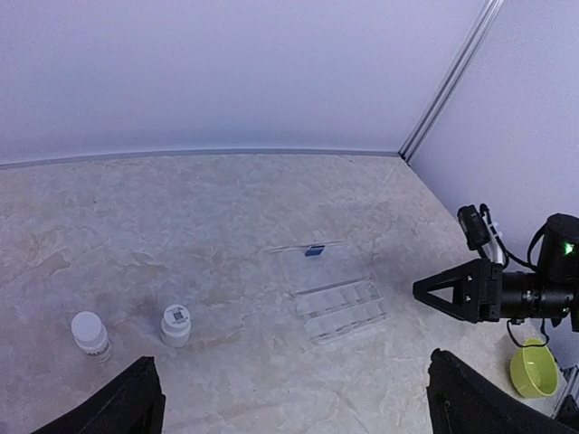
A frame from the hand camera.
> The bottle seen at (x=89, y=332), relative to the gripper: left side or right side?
left
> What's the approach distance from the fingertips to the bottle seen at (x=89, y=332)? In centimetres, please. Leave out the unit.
9.8
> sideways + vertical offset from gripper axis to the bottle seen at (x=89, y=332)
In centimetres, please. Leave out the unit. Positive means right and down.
-17.5, 10.2
